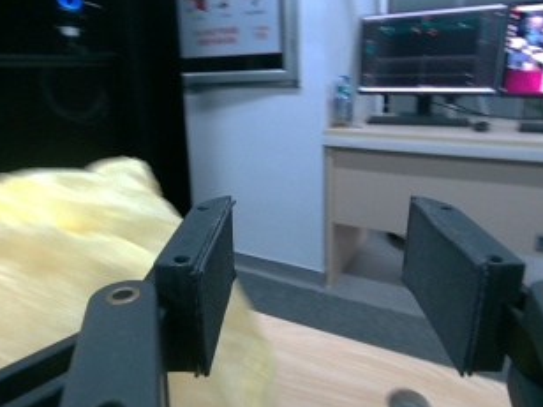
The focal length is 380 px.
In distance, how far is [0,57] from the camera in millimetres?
1212

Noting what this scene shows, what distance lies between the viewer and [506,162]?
123.6cm

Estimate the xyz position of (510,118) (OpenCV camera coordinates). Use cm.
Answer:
(101.8, -36.1, 157.4)

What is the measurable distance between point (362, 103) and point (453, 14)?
1.782ft

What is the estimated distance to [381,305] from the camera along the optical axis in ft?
5.23

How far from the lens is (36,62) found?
4.276 feet

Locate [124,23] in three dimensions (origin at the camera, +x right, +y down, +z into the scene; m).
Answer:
(-0.546, -0.670, 1.438)

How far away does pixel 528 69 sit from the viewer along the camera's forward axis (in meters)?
1.41

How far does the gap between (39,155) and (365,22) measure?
145.5cm

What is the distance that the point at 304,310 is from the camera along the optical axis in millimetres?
1596

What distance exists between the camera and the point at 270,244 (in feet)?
6.08

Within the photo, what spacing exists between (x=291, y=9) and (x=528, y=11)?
0.88 meters

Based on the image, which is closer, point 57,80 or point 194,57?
point 57,80

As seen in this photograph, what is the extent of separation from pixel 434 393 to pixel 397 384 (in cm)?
4.4

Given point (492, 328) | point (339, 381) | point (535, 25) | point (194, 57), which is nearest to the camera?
point (492, 328)

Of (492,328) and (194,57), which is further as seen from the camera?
(194,57)

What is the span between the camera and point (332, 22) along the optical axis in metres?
1.46

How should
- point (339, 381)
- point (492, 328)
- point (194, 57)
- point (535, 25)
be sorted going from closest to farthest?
point (492, 328) → point (339, 381) → point (535, 25) → point (194, 57)

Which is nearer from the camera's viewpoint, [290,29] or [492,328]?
[492,328]

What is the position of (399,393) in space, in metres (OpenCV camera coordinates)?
(0.157, 0.234, 0.463)

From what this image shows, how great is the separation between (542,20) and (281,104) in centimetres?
101.7

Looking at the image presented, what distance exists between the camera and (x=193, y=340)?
0.07 meters

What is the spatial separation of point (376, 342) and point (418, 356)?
153mm
